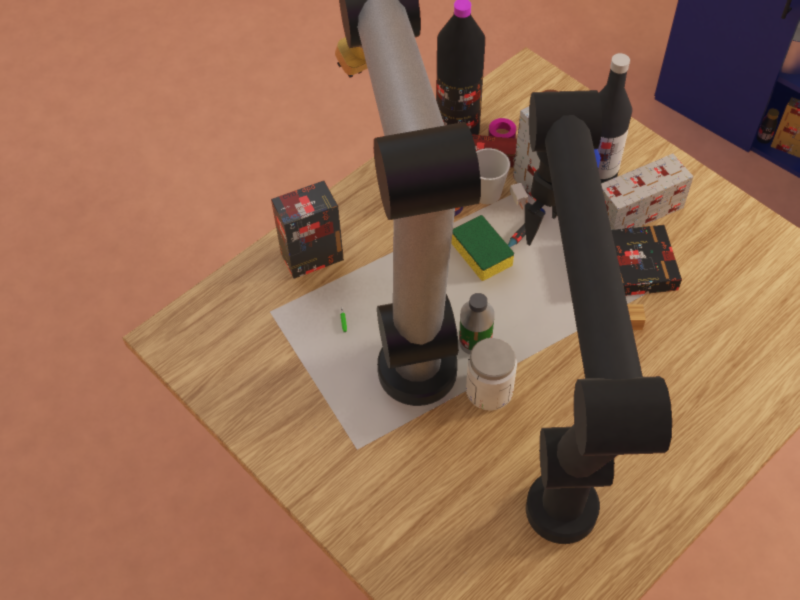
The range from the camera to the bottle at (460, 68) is 1.92 metres.
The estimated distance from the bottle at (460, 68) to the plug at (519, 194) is 0.26 metres.
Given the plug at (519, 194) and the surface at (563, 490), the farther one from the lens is the plug at (519, 194).
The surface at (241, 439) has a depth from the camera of 1.73 metres.
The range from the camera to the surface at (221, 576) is 2.44 metres.
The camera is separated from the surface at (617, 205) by 1.88 metres.
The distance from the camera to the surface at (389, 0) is 1.59 metres.
